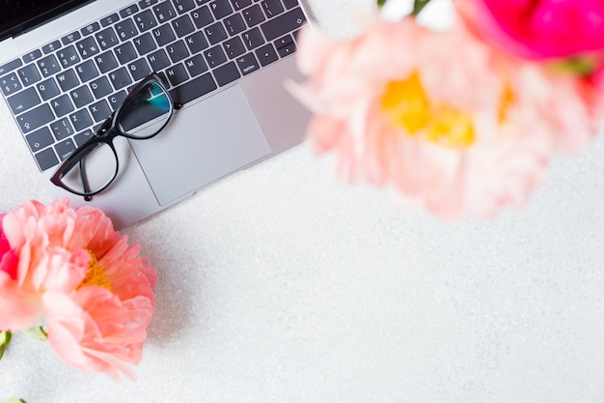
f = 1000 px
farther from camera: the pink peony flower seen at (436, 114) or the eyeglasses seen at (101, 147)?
eyeglasses

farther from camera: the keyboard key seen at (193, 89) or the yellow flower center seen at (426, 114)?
keyboard key

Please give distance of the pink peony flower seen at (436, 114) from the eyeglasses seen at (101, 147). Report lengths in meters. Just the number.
0.40

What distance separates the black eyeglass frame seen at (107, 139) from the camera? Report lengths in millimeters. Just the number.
864

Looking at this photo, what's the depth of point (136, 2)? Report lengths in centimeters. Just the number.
87

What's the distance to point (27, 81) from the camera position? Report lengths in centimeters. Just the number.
87

